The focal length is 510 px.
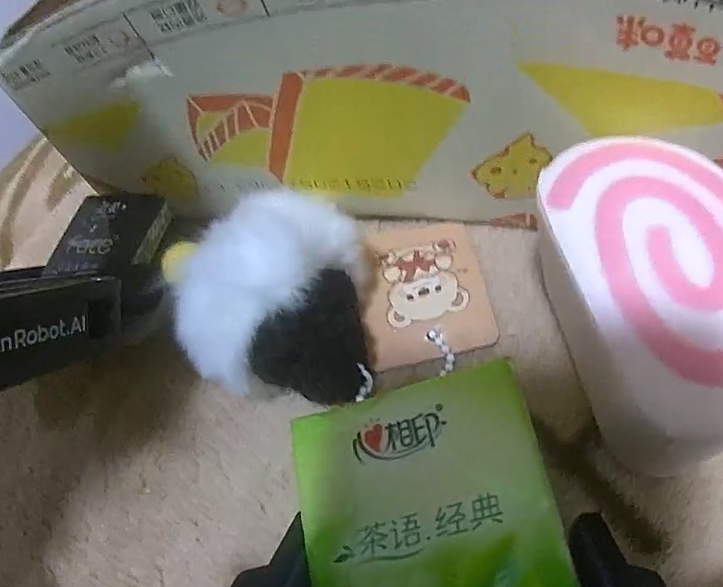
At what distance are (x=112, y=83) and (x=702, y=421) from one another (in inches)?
7.28

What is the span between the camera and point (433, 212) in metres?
0.174

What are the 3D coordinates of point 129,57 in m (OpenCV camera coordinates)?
(-0.071, -0.073, 0.132)

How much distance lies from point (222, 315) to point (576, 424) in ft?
0.333

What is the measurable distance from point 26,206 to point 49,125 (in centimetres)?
16.7

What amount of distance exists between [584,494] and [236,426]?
0.107m

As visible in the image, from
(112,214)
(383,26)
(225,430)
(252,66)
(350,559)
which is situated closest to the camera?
(350,559)

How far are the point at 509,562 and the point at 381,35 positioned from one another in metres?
0.119

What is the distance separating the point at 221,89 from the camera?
14.1 centimetres

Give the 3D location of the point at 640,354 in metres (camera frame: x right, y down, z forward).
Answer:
(0.054, 0.010, 0.088)

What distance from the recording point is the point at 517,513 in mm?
87

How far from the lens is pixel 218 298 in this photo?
13.3 cm

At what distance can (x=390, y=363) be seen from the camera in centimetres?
15.4

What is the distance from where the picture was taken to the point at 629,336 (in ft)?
0.297

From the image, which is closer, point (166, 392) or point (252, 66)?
point (252, 66)

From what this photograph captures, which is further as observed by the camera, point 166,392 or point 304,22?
point 166,392

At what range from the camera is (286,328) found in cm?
13.3

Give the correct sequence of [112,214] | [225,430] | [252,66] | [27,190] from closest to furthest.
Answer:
[252,66] → [225,430] → [112,214] → [27,190]

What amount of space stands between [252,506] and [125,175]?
139mm

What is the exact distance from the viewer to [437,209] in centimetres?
17.2

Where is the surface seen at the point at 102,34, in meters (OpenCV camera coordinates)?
(-0.078, -0.079, 0.124)

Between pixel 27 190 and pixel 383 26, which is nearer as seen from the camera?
pixel 383 26

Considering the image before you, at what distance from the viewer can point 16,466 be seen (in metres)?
0.171
